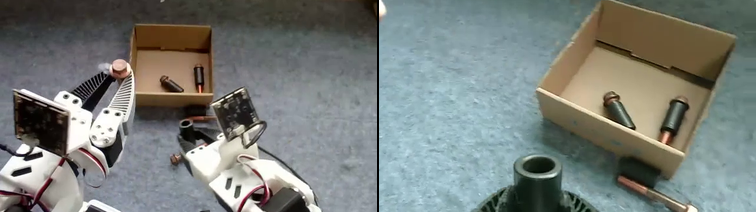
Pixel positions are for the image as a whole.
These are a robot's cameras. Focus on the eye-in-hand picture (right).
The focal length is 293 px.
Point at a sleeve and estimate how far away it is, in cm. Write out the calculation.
Location: (537, 199)
Edges: (506, 204), (565, 200)
Apparent size = sqrt((565 - 506)^2 + (204 - 200)^2) = 59 px
Physical size: about 2.3 cm
Depth = focal length * physical size / apparent size = 293 * 2.3 / 59 = 11.4 cm
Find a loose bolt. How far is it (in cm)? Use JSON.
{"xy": [656, 197], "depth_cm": 26.9}
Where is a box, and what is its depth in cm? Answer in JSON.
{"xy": [601, 124], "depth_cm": 27.2}
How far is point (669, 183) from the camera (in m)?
0.285
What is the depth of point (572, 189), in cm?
29.1
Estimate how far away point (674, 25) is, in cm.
31.8
